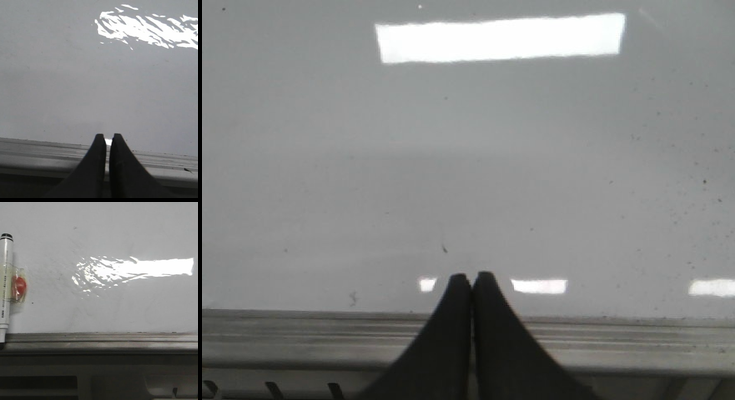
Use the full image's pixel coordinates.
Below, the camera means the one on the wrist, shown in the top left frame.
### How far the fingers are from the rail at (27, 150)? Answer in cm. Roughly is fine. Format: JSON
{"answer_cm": 7}

